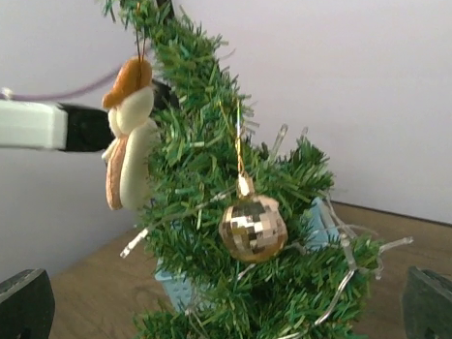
Q: In the camera image, which side of the gold bauble is the hand on: right or left?
A: left
Q: To reach the gold bauble, which vertical direction in the picture must the tree travel?
A: up
Q: Lateral avoidance of the tree: which direction should the gripper move?
A: left
